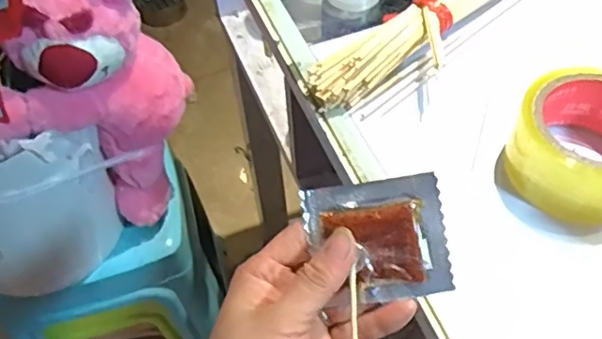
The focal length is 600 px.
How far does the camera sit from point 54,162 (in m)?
0.627

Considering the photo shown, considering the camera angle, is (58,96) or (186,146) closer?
(58,96)

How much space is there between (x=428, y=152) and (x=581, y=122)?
117 millimetres

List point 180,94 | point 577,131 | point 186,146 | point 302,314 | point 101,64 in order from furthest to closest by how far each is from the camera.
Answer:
point 186,146
point 180,94
point 101,64
point 577,131
point 302,314

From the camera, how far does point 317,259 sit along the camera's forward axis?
0.971ft

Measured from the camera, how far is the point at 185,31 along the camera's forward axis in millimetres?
1767

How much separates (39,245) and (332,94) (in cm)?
43.1

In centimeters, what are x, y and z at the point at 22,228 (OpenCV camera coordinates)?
(-30.8, 6.5, 66.6)

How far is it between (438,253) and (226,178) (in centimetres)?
109.3

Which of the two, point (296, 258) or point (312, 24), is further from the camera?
point (312, 24)

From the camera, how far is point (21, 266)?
27.34 inches

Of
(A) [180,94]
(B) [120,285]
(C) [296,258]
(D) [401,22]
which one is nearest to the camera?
(C) [296,258]

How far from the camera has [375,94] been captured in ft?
1.600

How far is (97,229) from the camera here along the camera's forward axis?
0.745 metres

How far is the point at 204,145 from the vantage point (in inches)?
63.45

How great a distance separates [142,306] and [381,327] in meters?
0.608

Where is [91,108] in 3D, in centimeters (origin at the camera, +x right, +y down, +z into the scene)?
(-21.0, -6.1, 60.3)

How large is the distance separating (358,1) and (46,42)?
0.953 feet

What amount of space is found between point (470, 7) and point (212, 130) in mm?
1152

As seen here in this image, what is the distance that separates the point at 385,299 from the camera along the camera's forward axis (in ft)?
0.971

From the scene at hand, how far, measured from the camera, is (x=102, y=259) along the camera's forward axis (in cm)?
76.3

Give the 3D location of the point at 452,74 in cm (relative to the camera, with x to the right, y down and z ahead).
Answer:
(13.1, -8.2, 51.4)

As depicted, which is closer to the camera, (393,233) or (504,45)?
(393,233)
